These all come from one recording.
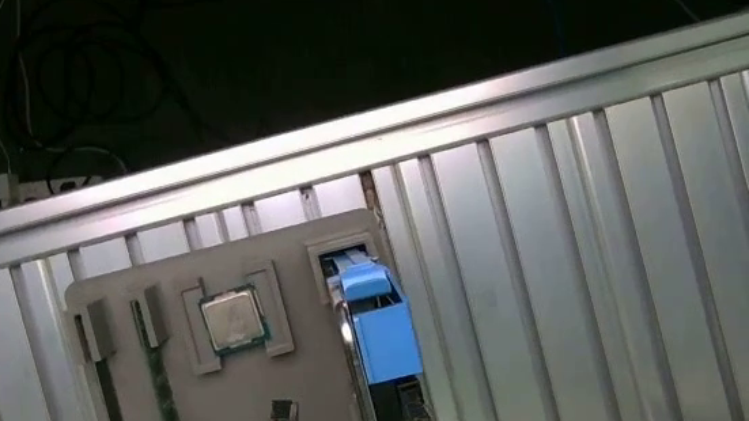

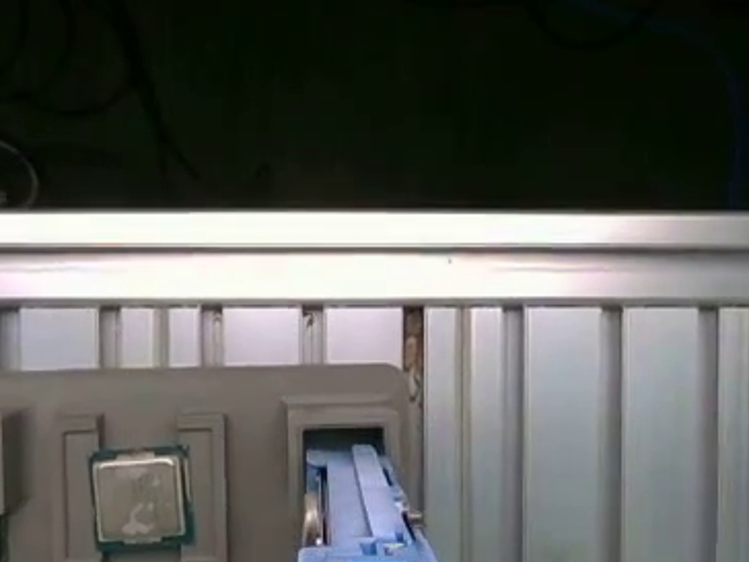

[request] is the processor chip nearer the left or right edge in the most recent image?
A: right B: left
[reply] B
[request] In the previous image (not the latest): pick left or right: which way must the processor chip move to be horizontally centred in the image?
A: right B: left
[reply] A
